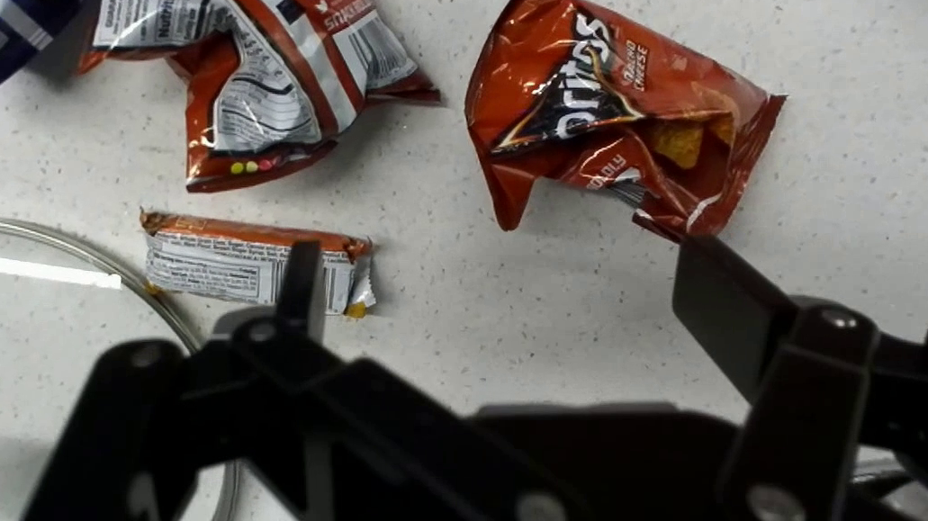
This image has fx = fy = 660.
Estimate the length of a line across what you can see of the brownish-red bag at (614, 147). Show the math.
Physical size ≈ 13.7 cm
Edges: (474, 72), (733, 211)
Size in the image = √((733 − 474)² + (211 − 72)²) = 294 px
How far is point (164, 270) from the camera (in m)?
0.339
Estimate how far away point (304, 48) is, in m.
0.282
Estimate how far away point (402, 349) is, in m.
0.368
